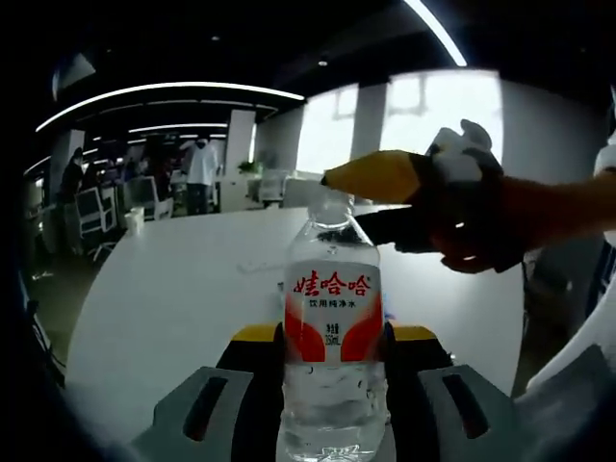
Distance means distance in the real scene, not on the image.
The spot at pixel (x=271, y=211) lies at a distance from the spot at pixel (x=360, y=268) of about 102.5 centimetres.
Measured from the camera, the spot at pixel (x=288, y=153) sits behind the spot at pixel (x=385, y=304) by 423.9 centimetres.
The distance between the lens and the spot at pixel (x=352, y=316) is 8.6 centimetres.
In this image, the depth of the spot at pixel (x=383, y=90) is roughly 244.7 centimetres.
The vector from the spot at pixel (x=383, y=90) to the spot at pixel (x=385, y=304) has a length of 321.3 centimetres.
